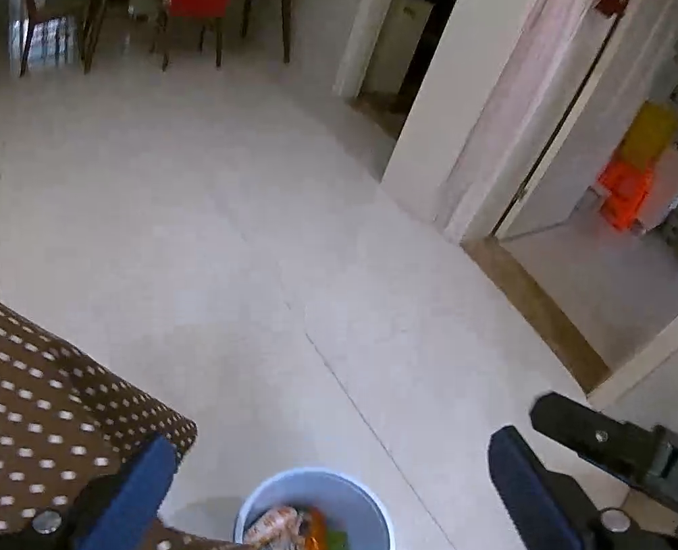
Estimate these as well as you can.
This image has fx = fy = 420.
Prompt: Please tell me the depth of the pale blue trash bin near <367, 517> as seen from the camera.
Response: 62 centimetres.

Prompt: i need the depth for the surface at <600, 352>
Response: 160 centimetres.

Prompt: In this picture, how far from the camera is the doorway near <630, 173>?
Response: 263 centimetres.

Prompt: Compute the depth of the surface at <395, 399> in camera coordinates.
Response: 112 centimetres.

